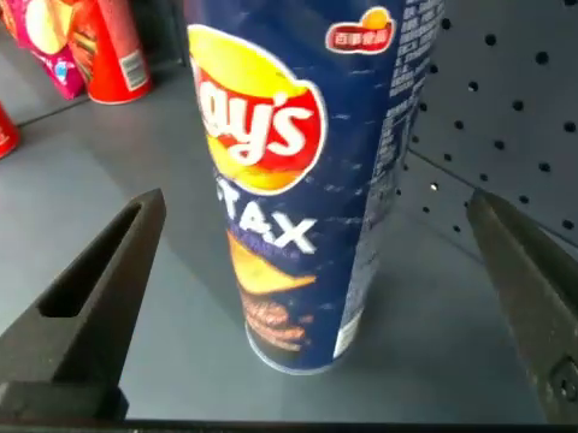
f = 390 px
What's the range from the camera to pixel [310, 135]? 9.5 centimeters
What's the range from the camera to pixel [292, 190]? 10.9 centimeters
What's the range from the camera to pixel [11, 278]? 25.3 centimeters
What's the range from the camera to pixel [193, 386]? 21.0 centimeters
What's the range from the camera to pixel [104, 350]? 8.1 centimeters
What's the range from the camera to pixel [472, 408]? 20.8 centimeters
